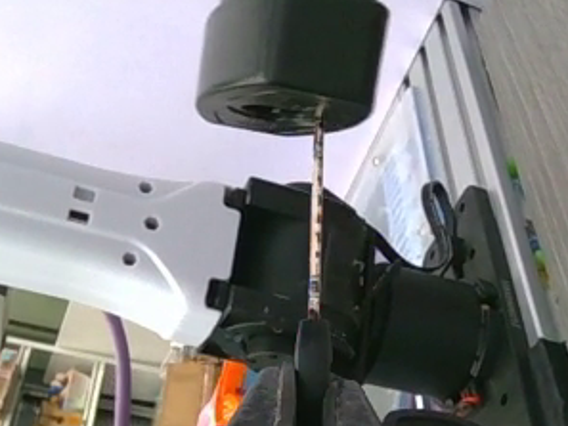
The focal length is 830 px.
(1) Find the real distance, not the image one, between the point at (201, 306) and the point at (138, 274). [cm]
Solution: 3.0 centimetres.
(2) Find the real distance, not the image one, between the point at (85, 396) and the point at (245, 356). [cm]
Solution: 403.2 centimetres.
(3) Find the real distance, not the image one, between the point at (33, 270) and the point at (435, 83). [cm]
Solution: 36.3 centimetres.
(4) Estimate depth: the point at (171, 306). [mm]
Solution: 361 millimetres.
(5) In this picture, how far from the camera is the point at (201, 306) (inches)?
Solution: 14.0 inches.
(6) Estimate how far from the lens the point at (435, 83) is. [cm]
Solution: 62.0 centimetres.
